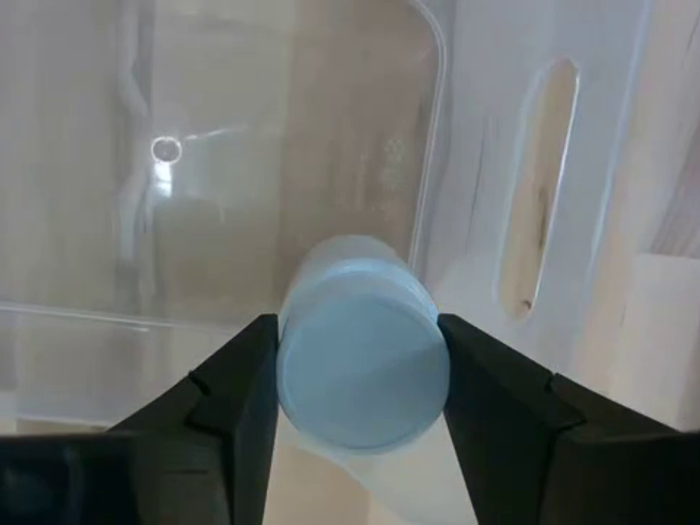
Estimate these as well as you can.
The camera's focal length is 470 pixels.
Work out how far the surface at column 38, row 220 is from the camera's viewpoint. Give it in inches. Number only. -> 6.0
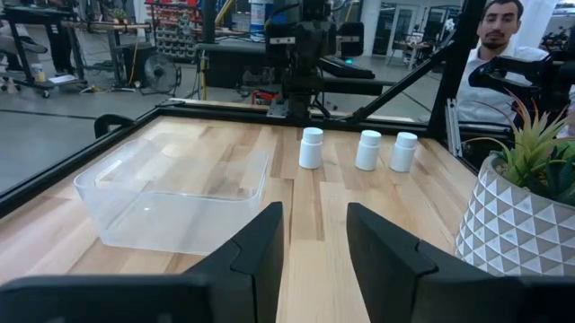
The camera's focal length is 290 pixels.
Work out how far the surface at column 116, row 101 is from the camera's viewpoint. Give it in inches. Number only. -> 112.4
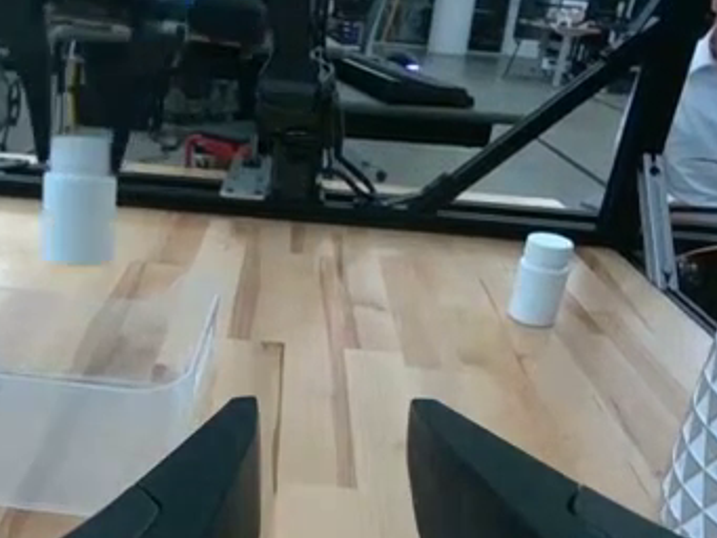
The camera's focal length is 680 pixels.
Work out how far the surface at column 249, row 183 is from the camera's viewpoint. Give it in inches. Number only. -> 29.2
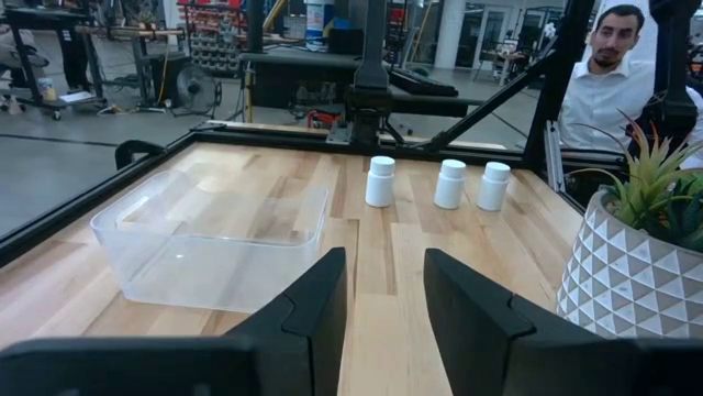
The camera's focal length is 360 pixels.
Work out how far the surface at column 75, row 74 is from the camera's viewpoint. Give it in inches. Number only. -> 117.1
